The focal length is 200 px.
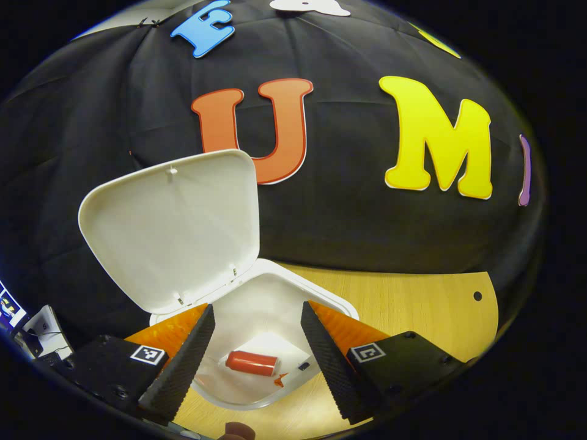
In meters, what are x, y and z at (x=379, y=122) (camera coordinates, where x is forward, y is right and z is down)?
(0.331, 0.187, -0.226)

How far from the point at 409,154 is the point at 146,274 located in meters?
0.491

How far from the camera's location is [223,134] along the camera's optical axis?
39.9 cm

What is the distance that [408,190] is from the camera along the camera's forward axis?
0.378 metres

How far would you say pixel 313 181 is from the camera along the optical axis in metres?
0.420

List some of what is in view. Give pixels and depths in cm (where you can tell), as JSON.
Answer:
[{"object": "open garbage bin", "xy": [263, 293], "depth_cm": 27.4}, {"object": "pop can", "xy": [252, 363]}]

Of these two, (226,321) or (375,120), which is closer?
(226,321)

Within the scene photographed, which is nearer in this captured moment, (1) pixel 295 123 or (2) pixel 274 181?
(1) pixel 295 123

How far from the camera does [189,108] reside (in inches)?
14.75

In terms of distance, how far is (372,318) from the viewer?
1.394 feet

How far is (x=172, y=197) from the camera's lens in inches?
5.72

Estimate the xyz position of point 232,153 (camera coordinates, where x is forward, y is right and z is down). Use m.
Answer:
(0.177, -0.059, -0.076)

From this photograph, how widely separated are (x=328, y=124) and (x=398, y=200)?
237 mm

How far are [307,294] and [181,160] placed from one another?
0.704 feet

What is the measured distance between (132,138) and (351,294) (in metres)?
0.871

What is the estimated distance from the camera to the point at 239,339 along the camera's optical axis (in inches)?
11.64

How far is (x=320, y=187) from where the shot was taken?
0.423m
